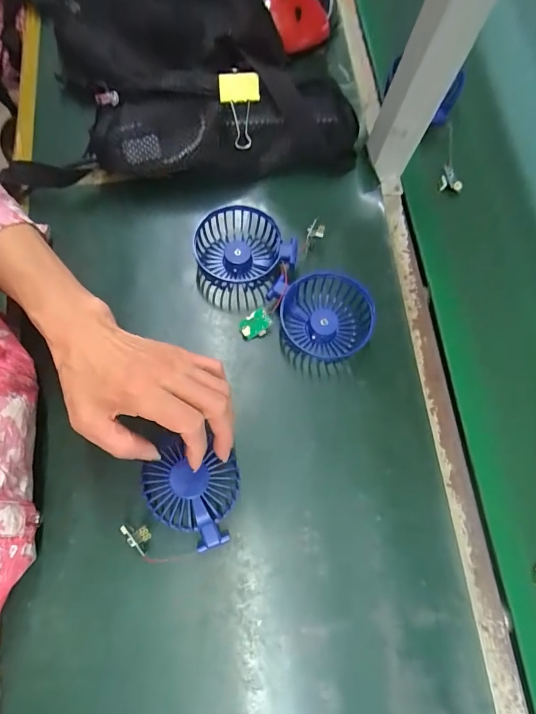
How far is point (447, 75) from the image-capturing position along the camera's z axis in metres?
0.376

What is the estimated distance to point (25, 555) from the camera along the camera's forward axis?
265mm

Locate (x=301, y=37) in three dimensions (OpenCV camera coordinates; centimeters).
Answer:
(3.6, -39.9, 54.8)

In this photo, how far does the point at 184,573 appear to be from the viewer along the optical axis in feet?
0.988

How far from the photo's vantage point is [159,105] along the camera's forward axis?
1.284 feet

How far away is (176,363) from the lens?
28.6cm

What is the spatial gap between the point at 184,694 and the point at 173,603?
6.9cm

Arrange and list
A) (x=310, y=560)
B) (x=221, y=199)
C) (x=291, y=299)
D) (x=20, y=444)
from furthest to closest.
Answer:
(x=221, y=199) > (x=291, y=299) > (x=310, y=560) > (x=20, y=444)

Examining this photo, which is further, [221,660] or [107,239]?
[107,239]

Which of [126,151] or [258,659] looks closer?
[258,659]

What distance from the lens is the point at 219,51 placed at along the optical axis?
0.454m

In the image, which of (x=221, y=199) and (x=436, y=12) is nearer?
(x=436, y=12)

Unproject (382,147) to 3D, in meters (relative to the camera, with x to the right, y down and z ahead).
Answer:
(0.115, -0.211, 0.438)

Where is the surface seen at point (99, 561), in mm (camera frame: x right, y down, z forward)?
(-143, 174, 292)

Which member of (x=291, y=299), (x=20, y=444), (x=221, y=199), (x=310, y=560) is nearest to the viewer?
(x=20, y=444)

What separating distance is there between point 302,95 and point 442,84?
0.126 meters

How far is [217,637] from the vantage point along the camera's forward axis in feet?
0.949

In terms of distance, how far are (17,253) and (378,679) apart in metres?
0.439

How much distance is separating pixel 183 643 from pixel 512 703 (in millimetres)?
274

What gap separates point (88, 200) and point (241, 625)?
0.449 metres

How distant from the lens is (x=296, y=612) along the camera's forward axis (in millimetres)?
303

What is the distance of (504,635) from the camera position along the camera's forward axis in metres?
0.315

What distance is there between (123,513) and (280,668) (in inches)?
7.21
